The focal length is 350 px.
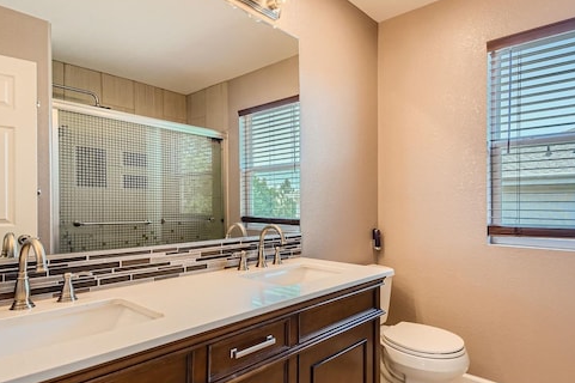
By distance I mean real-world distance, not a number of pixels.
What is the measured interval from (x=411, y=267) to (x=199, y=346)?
1798 mm

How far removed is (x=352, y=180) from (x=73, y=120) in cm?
157

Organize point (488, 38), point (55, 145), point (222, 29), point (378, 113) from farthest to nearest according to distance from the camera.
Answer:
point (378, 113), point (488, 38), point (222, 29), point (55, 145)

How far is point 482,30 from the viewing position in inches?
81.7

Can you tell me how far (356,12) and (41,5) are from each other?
1819 mm

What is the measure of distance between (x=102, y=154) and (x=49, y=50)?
13.9 inches

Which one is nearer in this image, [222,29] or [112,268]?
[112,268]

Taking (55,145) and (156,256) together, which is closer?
(55,145)

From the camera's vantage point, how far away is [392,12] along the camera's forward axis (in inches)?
94.9

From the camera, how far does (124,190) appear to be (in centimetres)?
133

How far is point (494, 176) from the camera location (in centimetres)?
203

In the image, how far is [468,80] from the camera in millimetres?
2101

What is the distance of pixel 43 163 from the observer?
114cm

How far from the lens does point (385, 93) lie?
2492mm

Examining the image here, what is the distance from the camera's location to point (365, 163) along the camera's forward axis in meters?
2.40

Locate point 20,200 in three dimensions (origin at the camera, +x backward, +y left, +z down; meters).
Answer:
(-1.09, 0.80, 0.03)

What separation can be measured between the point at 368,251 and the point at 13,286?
6.37 feet

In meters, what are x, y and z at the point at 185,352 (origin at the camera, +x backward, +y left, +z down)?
(-0.84, 0.24, 0.38)

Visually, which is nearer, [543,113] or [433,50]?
[543,113]

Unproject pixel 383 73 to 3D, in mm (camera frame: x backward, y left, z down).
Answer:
(-2513, -678, -827)

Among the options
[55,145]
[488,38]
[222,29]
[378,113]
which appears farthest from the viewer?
[378,113]

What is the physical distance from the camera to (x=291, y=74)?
1.94m

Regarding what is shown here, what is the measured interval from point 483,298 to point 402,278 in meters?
0.51
